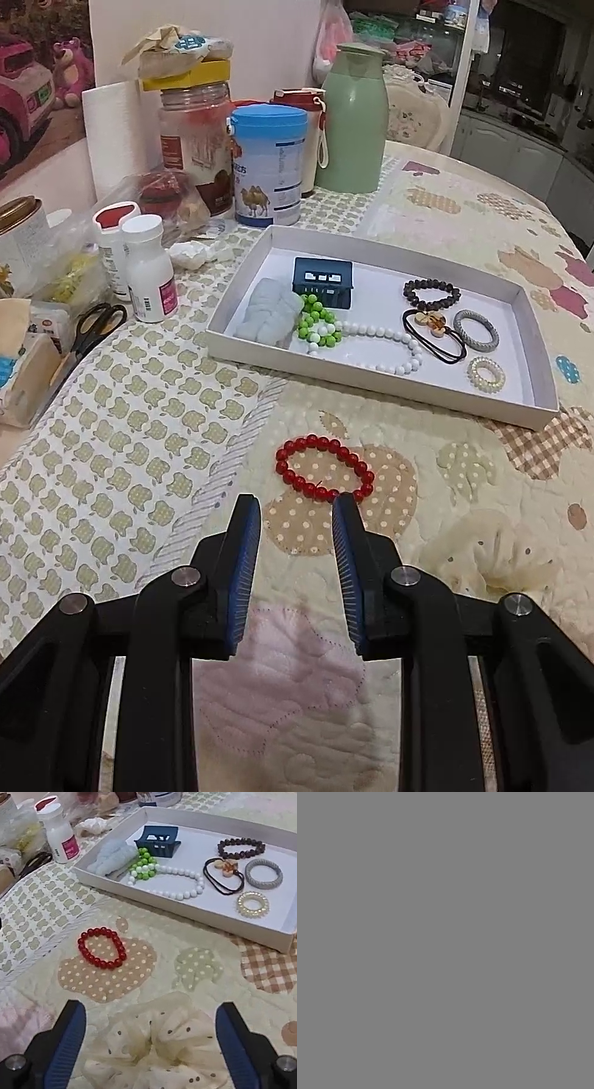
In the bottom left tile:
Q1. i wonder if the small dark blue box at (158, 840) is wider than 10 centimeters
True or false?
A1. False.

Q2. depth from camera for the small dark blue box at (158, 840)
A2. Approx. 43.3 centimeters.

